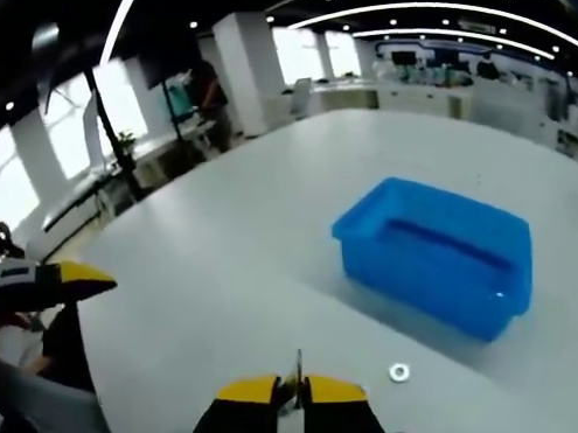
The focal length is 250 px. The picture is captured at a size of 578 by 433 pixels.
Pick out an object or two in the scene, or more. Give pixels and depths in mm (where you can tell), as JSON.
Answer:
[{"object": "tweezers", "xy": [298, 363]}, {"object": "washer", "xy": [399, 370], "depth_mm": 137}, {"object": "container", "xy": [438, 250], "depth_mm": 221}]

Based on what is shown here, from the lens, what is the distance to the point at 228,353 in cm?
17.7

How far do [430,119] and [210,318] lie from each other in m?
0.895

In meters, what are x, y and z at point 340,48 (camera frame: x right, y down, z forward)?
(1.183, -4.074, 4.844)

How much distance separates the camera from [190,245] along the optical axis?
1.084 ft

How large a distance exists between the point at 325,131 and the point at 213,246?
0.550 meters

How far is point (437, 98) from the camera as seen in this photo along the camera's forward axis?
188.8cm

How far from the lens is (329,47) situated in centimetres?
472.2

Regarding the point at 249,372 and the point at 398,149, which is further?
the point at 398,149

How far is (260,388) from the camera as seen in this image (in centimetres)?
7.6

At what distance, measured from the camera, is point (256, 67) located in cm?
334.9

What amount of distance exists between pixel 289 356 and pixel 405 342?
0.298 feet

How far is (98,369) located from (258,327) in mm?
193

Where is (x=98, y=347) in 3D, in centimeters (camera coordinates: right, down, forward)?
(-22.5, 14.1, 19.5)

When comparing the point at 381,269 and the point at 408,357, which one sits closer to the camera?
the point at 408,357

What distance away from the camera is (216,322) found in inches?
8.12

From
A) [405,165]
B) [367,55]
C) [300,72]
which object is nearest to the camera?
[405,165]

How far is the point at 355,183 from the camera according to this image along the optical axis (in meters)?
0.383
